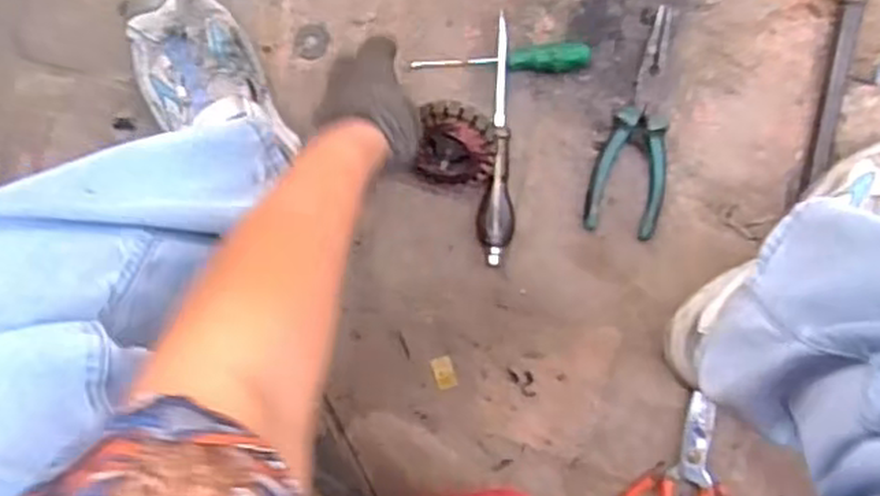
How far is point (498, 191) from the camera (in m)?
0.670
